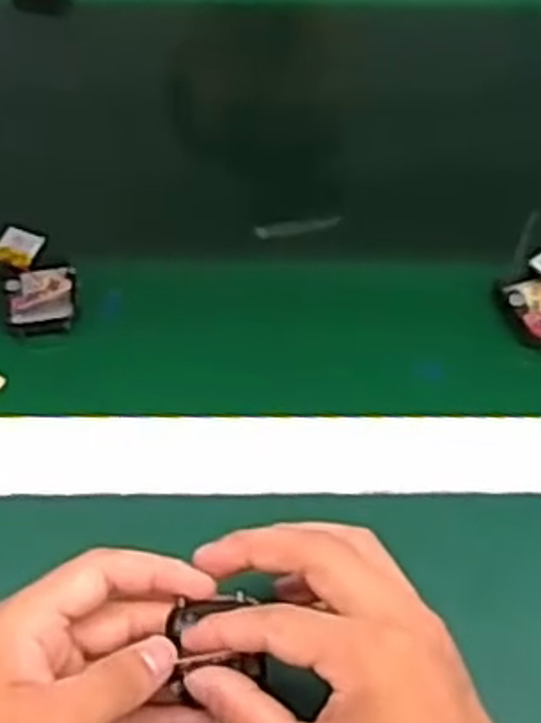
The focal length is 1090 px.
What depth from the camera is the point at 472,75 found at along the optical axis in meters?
1.094

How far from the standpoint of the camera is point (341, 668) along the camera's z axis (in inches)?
13.92

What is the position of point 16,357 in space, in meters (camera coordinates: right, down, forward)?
(-0.124, -0.002, 0.527)

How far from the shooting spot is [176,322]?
54.2cm

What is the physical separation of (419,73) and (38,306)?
26.43 inches

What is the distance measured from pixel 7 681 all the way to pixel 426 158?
0.861 meters

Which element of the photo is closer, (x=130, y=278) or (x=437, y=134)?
(x=130, y=278)

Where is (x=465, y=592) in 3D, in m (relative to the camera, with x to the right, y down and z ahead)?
(0.086, 0.102, 0.478)

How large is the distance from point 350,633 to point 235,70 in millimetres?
853

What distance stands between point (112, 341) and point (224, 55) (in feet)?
2.115

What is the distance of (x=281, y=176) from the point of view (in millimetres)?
1151

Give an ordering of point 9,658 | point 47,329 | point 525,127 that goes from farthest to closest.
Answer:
point 525,127, point 47,329, point 9,658

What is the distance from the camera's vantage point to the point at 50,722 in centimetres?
35.0

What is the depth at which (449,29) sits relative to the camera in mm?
1084

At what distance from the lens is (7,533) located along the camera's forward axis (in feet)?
1.538

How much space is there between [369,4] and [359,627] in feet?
2.788

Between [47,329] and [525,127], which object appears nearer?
[47,329]

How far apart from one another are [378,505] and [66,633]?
164 millimetres

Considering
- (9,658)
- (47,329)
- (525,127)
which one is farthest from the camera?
(525,127)

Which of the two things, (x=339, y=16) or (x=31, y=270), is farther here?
(x=339, y=16)

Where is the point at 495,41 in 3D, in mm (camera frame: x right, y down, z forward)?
(210, -297, 1078)

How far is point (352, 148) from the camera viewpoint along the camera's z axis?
3.708 feet

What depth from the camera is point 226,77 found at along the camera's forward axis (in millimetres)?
1119
